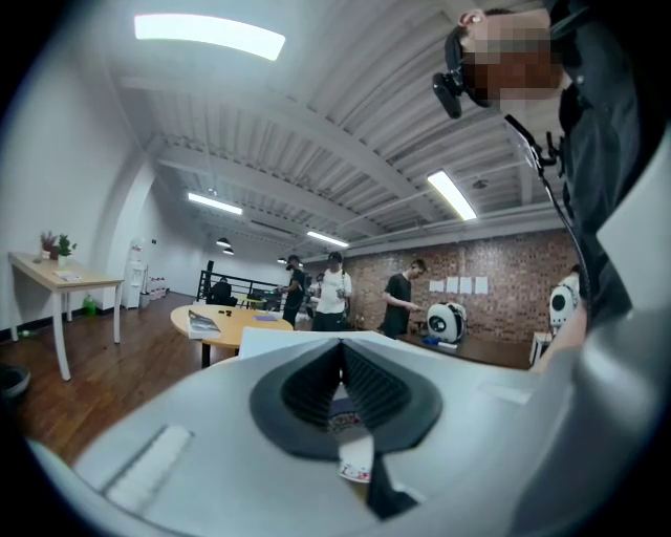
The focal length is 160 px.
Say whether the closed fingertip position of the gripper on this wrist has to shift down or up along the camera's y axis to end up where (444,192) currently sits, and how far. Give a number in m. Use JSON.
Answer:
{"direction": "up", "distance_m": 0.832}

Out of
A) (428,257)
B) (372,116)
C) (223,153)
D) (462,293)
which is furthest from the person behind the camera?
(428,257)

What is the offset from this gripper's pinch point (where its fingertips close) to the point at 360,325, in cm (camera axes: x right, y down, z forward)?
(61.8, 165.9, 399.4)

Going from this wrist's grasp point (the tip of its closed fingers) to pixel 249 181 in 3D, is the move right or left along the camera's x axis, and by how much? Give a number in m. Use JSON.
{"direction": "left", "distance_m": 1.493}

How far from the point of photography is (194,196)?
7.568 ft

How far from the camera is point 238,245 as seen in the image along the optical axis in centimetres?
460.1

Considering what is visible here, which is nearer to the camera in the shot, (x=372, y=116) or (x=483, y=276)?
(x=372, y=116)

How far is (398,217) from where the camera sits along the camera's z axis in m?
3.415

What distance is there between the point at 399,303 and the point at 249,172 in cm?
301.8

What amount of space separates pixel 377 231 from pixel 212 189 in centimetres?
375.9

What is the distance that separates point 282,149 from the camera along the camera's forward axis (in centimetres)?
192.3

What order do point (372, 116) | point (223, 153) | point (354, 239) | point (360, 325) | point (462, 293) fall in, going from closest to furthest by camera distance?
point (372, 116), point (223, 153), point (462, 293), point (360, 325), point (354, 239)

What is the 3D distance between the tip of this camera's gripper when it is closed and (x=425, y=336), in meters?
1.721

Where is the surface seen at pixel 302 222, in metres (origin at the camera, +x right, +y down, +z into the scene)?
(-1.011, -1.165, 4.523)

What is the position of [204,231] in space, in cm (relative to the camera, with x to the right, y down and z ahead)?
(-407.5, -96.6, 403.4)

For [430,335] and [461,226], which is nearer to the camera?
[430,335]

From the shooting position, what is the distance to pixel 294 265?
2.258 meters

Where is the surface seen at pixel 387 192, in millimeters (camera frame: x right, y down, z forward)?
(897, -1250, 2628)

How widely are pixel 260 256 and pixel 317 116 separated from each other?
434.0 centimetres

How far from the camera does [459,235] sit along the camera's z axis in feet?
8.587

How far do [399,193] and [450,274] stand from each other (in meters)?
1.819

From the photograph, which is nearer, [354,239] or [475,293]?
[475,293]

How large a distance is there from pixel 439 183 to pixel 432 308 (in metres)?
1.262

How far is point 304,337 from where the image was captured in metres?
0.399

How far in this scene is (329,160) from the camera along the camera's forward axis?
2.093 m

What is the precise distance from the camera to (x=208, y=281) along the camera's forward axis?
356.9 cm

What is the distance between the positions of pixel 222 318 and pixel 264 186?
2268 millimetres
